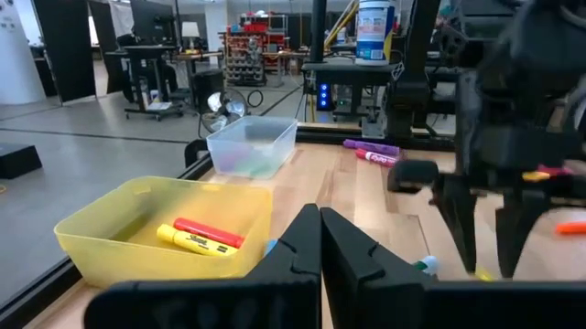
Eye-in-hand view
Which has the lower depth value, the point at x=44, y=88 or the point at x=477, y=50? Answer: point at x=477, y=50
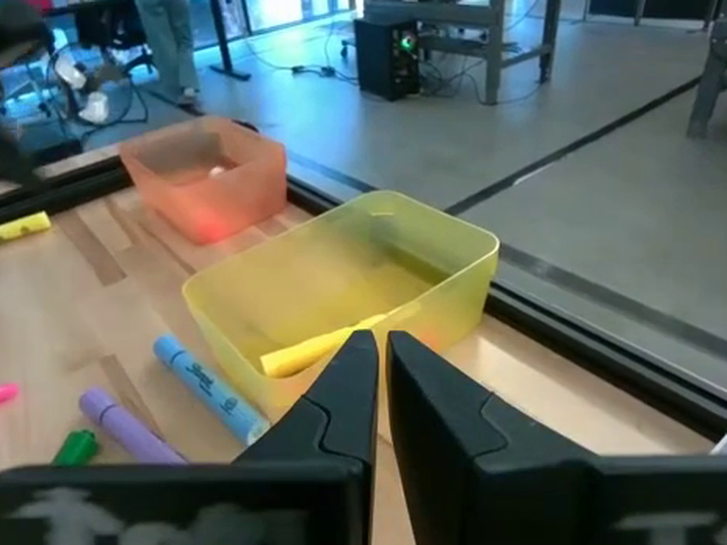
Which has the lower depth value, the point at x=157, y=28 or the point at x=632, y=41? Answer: point at x=157, y=28
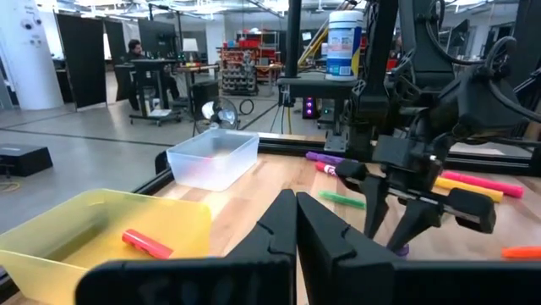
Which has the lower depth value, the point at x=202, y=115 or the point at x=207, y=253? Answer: point at x=207, y=253
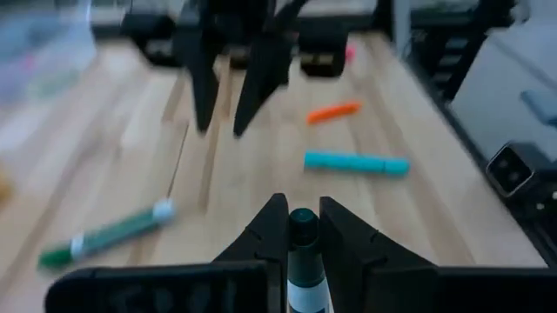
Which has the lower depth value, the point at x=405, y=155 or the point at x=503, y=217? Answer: point at x=503, y=217
